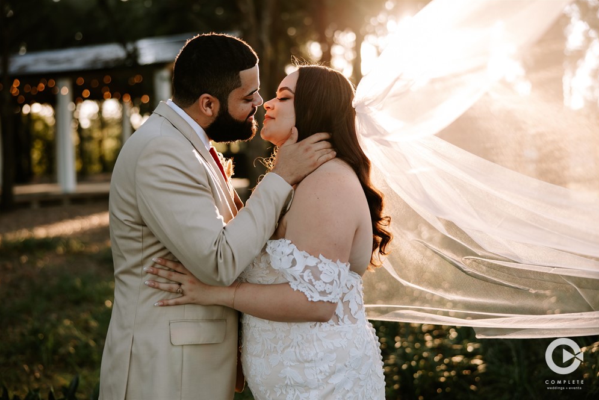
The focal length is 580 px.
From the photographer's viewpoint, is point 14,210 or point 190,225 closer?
point 190,225

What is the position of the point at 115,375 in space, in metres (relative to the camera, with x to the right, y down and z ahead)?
(-0.85, 0.81, 2.69)

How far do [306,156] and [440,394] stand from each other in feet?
9.09

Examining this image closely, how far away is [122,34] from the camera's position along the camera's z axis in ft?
47.0

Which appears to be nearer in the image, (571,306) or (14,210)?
(571,306)

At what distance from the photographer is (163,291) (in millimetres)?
2676

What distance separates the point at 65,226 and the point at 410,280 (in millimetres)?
11624

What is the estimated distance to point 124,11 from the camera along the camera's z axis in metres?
17.0

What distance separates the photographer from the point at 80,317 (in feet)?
23.7

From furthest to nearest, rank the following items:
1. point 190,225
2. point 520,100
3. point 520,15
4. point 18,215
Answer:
1. point 18,215
2. point 520,100
3. point 520,15
4. point 190,225

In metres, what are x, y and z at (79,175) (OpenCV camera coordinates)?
(-11.65, -1.32, 30.77)

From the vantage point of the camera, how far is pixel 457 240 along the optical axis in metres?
3.22

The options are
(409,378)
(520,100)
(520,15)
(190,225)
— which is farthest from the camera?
(409,378)

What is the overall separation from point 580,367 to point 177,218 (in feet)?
11.1

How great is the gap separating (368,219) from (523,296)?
3.57 feet

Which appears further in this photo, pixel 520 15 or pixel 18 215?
pixel 18 215

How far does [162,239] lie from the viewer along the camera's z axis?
8.35 feet

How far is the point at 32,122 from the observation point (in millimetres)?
29771

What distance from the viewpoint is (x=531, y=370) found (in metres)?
4.74

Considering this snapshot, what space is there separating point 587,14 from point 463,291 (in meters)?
1.81

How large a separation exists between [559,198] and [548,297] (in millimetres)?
591

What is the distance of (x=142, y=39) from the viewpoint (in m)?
21.3

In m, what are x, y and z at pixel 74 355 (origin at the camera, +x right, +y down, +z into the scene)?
(-2.34, 1.62, 6.06)
